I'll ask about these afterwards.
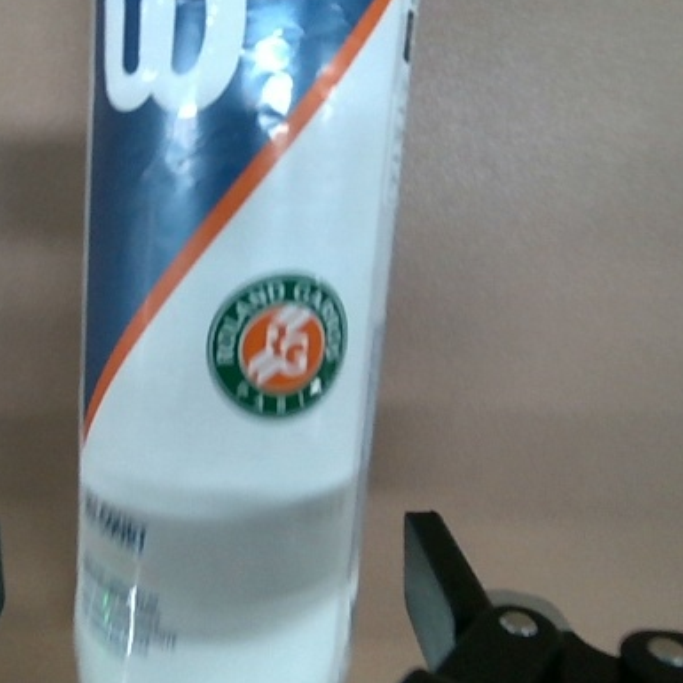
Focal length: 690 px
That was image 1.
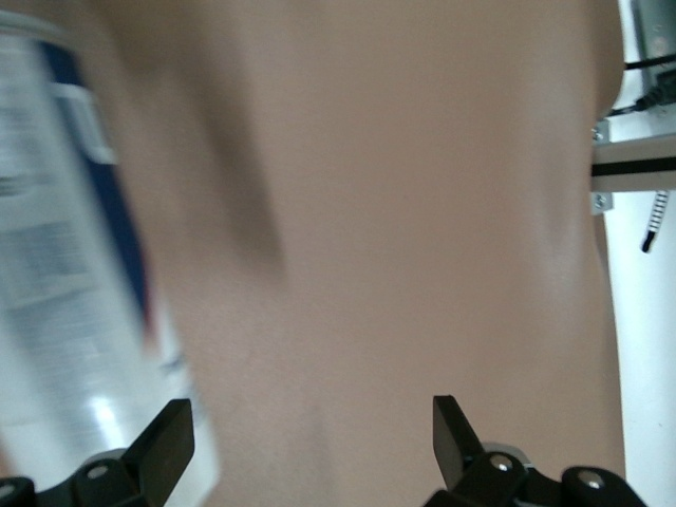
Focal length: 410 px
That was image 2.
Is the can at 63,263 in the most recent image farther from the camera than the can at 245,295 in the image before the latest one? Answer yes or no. yes
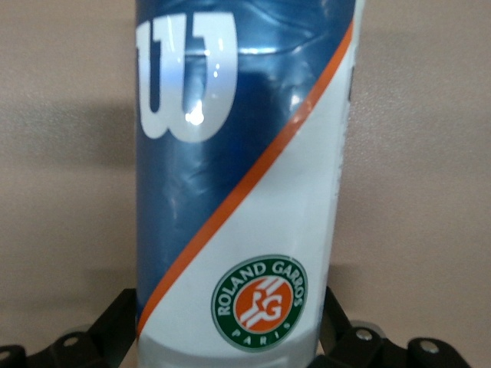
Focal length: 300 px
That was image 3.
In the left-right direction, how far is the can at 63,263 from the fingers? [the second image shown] 9.5 centimeters left
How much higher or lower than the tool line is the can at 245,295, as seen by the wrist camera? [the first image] 6.0 centimeters up
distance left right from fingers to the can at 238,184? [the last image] 0.8 centimeters right
